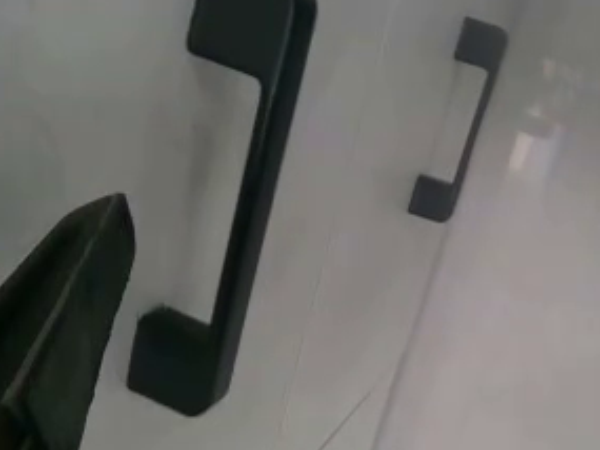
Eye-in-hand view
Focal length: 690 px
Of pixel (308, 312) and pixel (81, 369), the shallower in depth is pixel (81, 369).
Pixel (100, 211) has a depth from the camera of twelve centimetres.
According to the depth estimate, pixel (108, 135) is fifteen centimetres from the camera.
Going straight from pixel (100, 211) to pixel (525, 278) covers fifty centimetres.
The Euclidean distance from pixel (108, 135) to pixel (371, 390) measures thirty-four centimetres.
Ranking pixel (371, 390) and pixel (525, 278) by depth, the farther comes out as pixel (525, 278).
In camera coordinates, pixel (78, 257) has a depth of eleven centimetres.
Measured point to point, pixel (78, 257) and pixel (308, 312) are nineteen centimetres apart.
